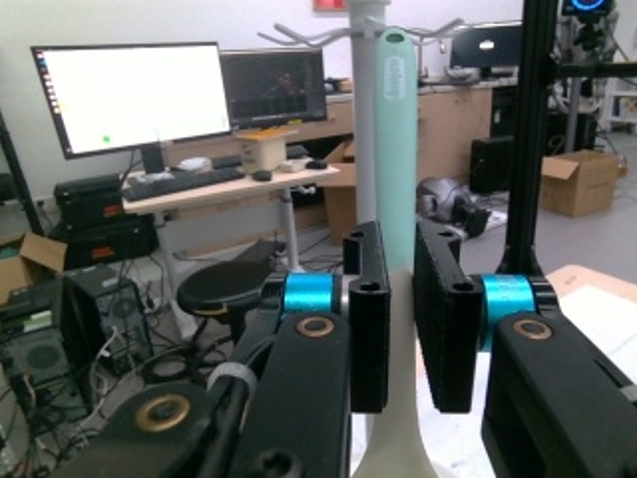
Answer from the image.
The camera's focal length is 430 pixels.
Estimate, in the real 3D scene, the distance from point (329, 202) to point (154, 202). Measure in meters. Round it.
1.3 meters
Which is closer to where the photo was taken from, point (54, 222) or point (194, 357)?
point (194, 357)
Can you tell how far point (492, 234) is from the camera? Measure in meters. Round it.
2.7 meters
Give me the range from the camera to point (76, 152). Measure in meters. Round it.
1.6 meters
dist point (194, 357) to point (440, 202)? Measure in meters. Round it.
1.8 meters
